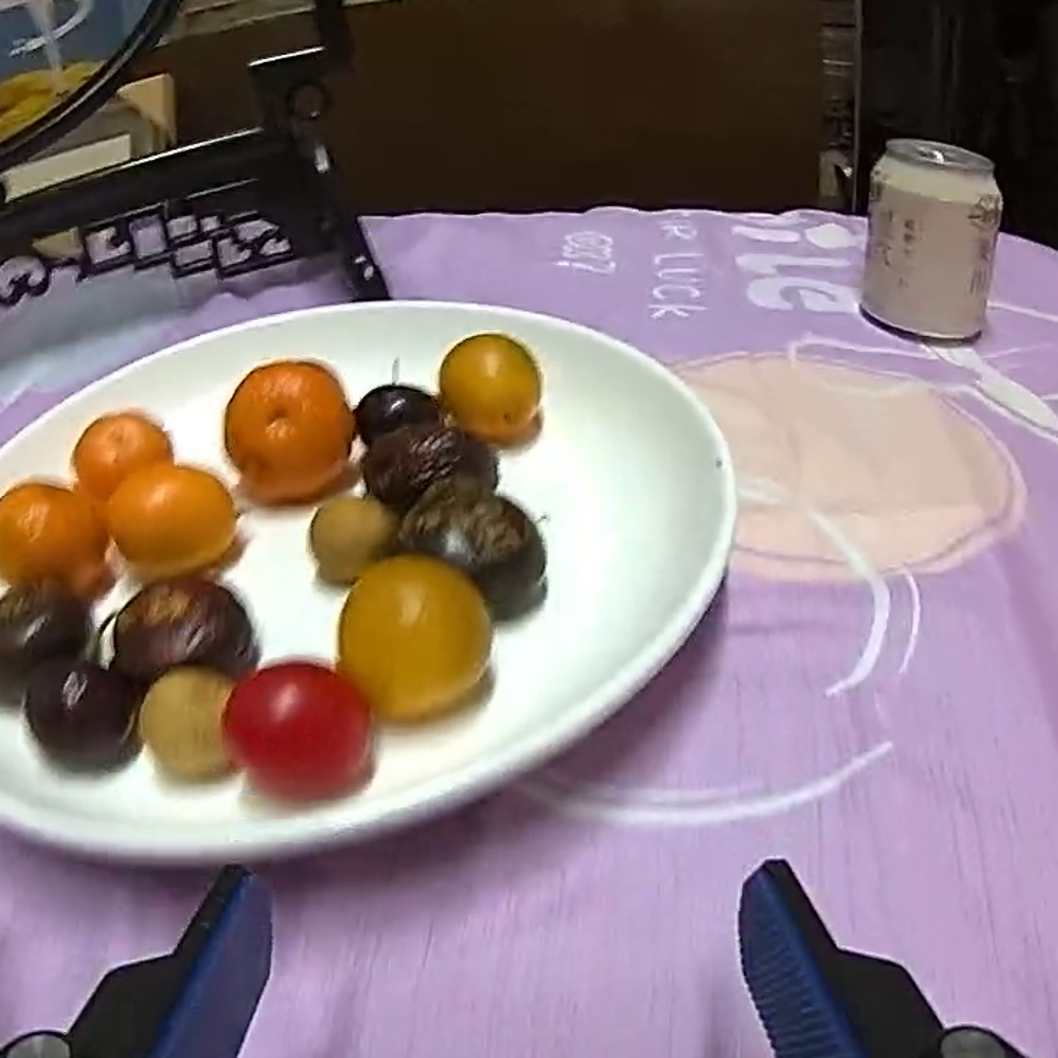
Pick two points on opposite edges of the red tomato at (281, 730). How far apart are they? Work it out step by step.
Physical span ~ 3.3 cm
Edges: (222, 730), (372, 730)
Apparent span = 372 - 222 = 150 px
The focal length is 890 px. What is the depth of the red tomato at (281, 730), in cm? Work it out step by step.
Distance from the camera = focal length * physical span / apparent span = 890 * 3.3 / 150 = 19.6 cm
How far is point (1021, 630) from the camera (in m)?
0.228
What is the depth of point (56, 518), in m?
0.240
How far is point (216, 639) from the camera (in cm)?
21.6
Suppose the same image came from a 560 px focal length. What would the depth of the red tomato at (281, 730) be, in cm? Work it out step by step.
Distance from the camera = focal length * physical span / apparent span = 560 * 3.3 / 150 = 12.3 cm
